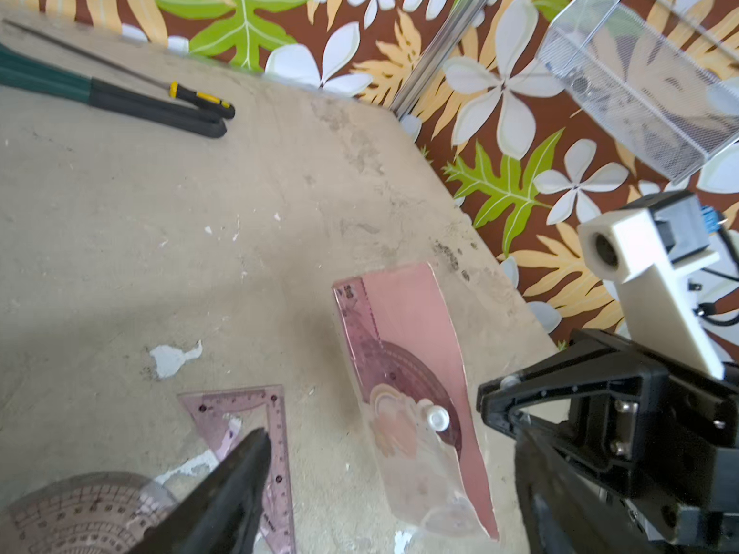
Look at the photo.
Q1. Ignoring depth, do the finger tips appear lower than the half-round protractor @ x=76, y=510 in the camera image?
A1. No

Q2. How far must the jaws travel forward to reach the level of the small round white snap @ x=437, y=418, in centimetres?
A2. 5 cm

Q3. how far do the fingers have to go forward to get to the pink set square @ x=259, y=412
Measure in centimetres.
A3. 10 cm

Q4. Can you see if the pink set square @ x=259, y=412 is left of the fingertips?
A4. Yes

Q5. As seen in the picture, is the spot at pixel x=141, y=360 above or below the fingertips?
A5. Above

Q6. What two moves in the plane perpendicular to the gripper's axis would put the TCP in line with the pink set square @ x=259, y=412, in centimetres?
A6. Left by 10 cm / down by 10 cm

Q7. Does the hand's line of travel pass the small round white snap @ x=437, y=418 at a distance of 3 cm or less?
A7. No

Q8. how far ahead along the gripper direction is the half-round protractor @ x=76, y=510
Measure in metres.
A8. 0.03 m

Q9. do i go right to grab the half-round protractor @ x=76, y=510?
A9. No

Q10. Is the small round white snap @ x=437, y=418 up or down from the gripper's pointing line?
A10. Down

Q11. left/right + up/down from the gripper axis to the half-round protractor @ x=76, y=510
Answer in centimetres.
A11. Left by 16 cm / down by 8 cm

